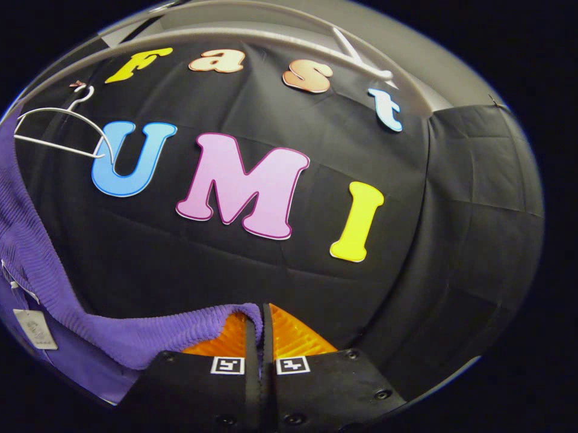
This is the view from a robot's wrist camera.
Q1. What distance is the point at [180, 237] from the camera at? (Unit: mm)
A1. 494 mm

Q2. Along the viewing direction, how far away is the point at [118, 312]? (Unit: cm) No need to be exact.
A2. 43 cm

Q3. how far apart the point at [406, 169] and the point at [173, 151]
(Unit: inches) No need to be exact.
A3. 35 in

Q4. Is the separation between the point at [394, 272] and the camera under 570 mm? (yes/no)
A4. no

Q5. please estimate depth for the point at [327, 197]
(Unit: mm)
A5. 612 mm

